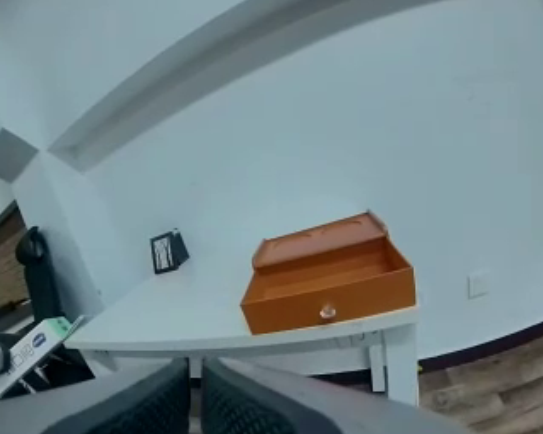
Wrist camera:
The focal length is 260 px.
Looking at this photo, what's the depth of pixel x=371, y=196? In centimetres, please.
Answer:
99.1 centimetres
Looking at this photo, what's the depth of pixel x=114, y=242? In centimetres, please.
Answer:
119.6 centimetres
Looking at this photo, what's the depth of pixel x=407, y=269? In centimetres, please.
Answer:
37.5 centimetres
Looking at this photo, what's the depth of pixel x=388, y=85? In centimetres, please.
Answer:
89.5 centimetres
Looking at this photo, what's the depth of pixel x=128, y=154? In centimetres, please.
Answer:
107.0 centimetres
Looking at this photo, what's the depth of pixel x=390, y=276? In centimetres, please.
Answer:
37.7 centimetres
